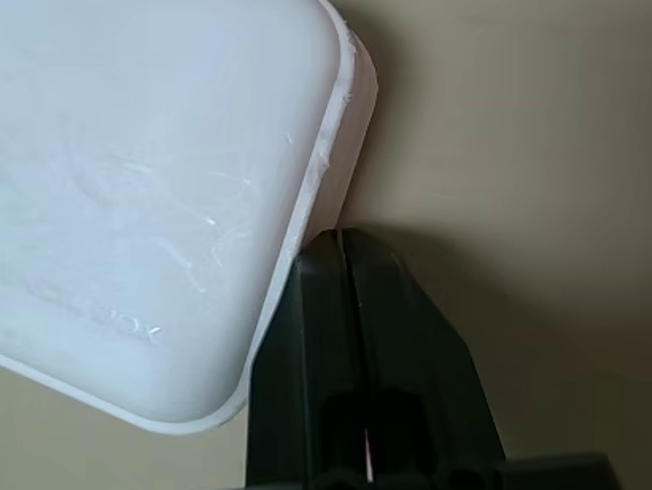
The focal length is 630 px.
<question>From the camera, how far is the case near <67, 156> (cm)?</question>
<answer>12.1 centimeters.</answer>
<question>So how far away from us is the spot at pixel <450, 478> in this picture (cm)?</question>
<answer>6.8 centimeters.</answer>
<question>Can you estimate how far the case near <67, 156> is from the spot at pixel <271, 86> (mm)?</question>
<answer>42 millimeters.</answer>
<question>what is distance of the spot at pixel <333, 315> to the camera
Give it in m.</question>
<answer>0.094 meters.</answer>
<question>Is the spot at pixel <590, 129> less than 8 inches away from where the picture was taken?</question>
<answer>Yes.</answer>
